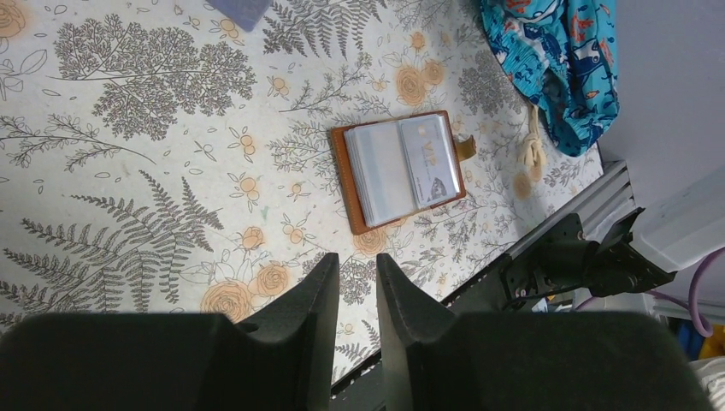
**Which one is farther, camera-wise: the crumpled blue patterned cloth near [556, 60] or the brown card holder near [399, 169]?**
the crumpled blue patterned cloth

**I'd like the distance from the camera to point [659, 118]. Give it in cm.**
61.3 centimetres

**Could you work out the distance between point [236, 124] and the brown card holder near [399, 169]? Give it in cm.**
16.3 centimetres

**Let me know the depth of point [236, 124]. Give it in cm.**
30.2 centimetres

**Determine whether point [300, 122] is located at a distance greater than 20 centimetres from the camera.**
yes

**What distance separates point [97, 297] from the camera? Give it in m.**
0.246 metres

